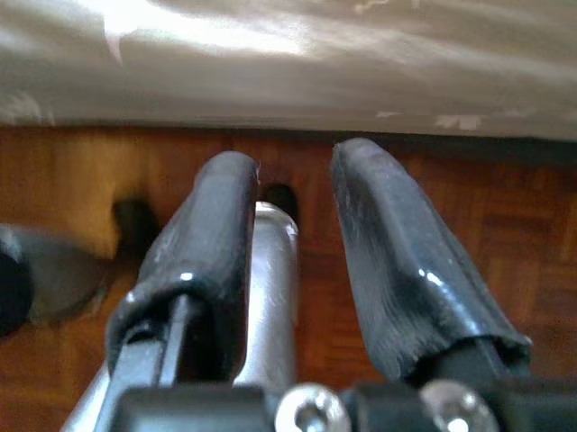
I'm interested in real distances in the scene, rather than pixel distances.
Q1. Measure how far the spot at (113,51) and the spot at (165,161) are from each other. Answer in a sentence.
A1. The estimated distance from the spot at (165,161) to the spot at (113,51) is 424 mm.

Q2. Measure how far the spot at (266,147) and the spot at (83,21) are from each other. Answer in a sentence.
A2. The estimated distance from the spot at (83,21) to the spot at (266,147) is 427 mm.

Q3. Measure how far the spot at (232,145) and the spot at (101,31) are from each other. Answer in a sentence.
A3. The estimated distance from the spot at (101,31) to the spot at (232,145) is 413 mm.

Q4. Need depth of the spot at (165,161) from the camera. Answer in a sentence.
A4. Looking through the camera, the spot at (165,161) is about 660 mm away.

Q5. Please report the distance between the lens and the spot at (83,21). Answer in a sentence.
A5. From the look of it, the spot at (83,21) is 237 mm from the camera.

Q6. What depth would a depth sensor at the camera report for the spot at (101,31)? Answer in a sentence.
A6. Along the camera's viewing axis, the spot at (101,31) is 239 mm out.

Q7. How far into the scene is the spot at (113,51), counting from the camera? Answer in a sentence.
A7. In this image, the depth of the spot at (113,51) is roughly 248 mm.

